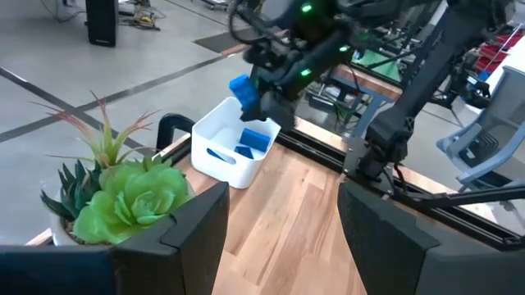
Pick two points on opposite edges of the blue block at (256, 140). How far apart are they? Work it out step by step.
True size ≈ 6.5 cm
Edge pixels: (241, 135), (268, 145)
Size in pixels = √((268 - 241)² + (145 - 135)²) = 29 px
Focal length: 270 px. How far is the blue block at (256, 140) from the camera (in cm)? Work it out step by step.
Depth = focal length · true size / size in pixels = 270 · 6.5 / 29 = 60.5 cm
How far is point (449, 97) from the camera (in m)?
1.472
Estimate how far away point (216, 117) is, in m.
0.566
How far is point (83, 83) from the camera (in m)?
2.216
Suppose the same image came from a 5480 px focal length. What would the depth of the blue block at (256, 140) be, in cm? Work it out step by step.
Depth = focal length · true size / size in pixels = 5480 · 6.5 / 29 = 1228.3 cm
